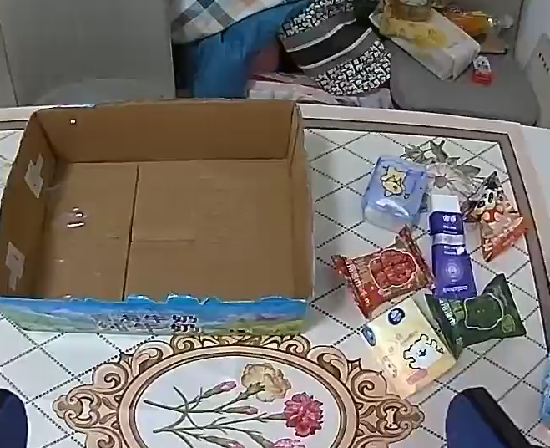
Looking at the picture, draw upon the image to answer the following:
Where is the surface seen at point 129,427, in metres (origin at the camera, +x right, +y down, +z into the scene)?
(-0.153, 0.217, 0.500)

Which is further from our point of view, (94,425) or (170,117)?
(170,117)

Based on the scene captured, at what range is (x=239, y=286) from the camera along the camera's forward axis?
1.918 feet

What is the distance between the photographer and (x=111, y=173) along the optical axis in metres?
0.652

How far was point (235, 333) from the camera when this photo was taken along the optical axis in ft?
1.800

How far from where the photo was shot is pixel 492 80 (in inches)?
48.22

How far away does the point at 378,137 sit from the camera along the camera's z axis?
723 millimetres

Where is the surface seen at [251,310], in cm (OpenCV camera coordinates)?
(-2.2, 8.3, 48.5)

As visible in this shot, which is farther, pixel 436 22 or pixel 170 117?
pixel 436 22

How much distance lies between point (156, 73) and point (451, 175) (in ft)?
2.324

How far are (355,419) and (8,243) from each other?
0.431 meters

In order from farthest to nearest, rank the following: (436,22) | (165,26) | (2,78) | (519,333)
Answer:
(2,78) → (436,22) → (165,26) → (519,333)

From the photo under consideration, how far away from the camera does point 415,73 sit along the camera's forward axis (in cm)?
121.5

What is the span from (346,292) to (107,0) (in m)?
0.791

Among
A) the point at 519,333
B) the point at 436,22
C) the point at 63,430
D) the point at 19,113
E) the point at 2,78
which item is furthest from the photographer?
the point at 2,78

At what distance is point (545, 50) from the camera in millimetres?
1164

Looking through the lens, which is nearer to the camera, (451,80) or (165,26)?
(165,26)

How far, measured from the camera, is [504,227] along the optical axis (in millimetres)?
622

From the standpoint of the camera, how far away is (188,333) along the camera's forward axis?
0.554 m

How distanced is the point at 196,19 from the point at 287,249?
715 millimetres

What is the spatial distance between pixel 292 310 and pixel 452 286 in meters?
0.229

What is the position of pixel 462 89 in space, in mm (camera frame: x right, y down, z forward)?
(476, -339, 1198)

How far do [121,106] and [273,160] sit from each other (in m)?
0.210
